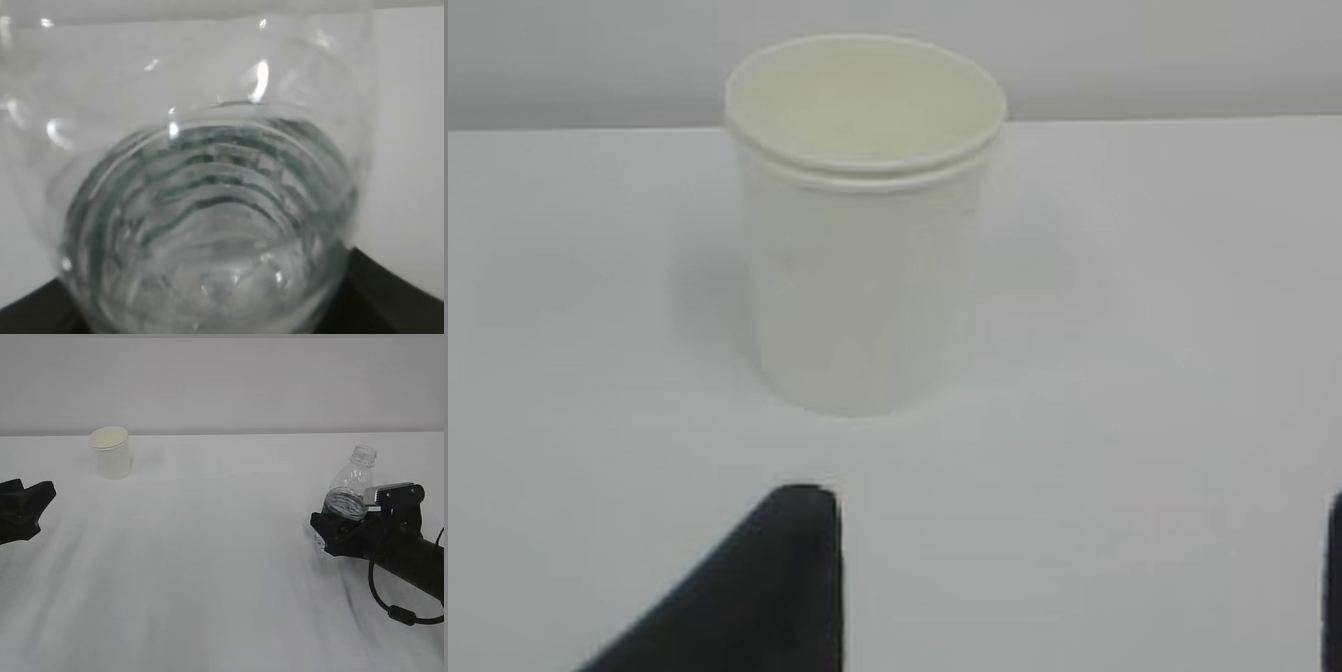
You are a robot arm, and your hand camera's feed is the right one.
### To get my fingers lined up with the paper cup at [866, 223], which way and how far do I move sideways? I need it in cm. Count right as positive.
-5.0

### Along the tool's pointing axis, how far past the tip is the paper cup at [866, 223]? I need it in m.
0.195

